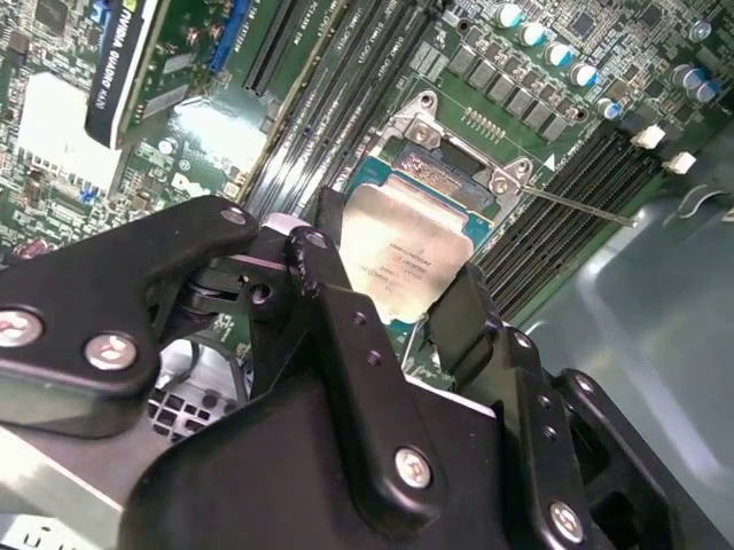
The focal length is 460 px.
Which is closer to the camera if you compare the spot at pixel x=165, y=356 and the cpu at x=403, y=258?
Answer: The nearer one is the cpu at x=403, y=258.
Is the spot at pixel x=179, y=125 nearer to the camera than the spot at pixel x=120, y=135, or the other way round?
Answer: Closer: the spot at pixel x=120, y=135
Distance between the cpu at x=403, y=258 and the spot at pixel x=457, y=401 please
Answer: roughly 6.1 cm
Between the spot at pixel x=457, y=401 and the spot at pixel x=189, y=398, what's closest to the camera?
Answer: The spot at pixel x=457, y=401 sits closer.
